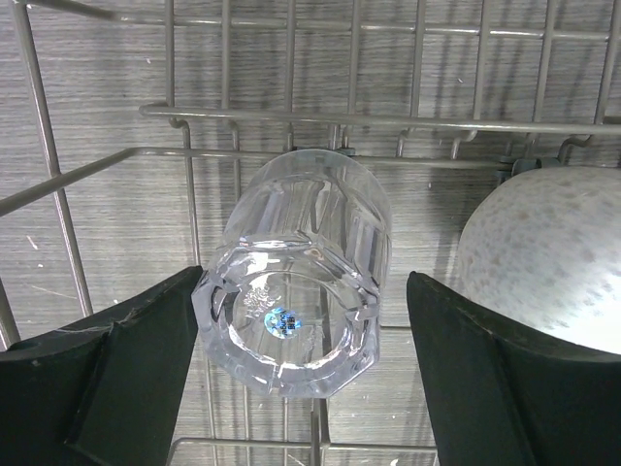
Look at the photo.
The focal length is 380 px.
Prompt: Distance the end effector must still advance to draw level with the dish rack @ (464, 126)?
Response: around 49mm

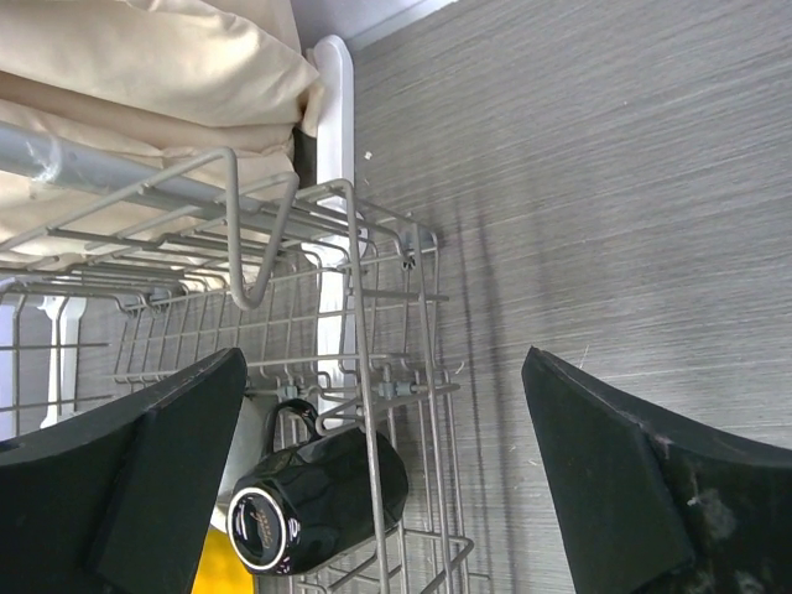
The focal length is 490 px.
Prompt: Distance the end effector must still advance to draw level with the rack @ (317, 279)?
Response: around 216mm

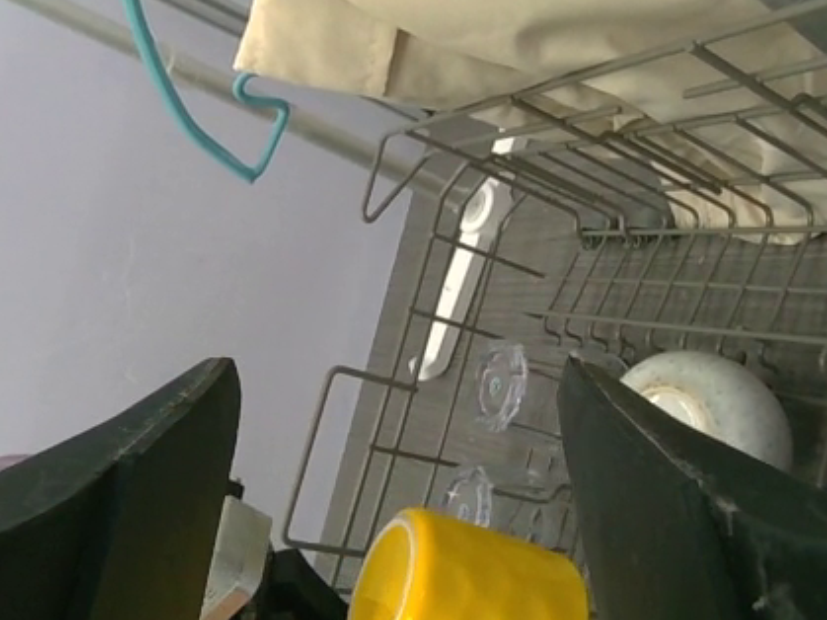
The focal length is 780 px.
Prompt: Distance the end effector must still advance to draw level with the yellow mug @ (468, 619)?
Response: around 17mm

